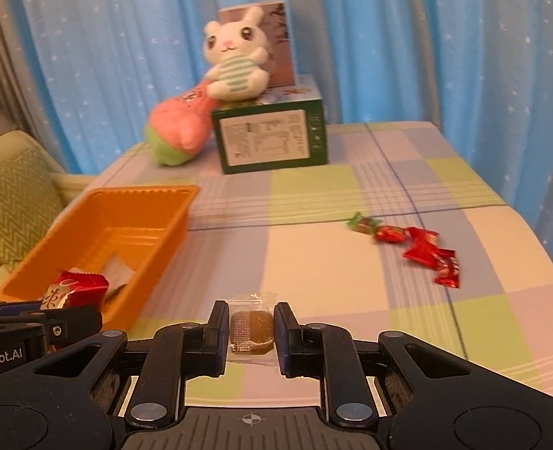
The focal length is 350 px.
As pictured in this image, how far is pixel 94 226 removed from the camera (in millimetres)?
541

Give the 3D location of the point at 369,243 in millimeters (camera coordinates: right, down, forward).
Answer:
(126, 25, 462)

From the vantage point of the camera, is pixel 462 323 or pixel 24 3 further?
pixel 24 3

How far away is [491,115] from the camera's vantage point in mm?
786

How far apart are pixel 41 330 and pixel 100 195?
1.592ft

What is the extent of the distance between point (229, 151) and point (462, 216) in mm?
428

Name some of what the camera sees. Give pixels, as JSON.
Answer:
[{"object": "small clear-wrapped brown sweet", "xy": [251, 330]}]

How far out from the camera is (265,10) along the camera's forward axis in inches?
24.30

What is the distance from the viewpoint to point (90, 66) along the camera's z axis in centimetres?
110.4

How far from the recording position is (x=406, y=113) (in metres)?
0.874

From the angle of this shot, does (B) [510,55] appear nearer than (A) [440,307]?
No

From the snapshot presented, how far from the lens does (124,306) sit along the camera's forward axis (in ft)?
1.146

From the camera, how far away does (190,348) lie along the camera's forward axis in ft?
0.292

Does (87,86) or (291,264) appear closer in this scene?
(291,264)

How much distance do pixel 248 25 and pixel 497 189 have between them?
2.596 ft

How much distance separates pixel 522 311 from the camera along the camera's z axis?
0.321 m

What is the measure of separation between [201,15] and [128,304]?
2.900 ft

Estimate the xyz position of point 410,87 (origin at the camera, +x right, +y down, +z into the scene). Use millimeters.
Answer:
(353, -354, 819)
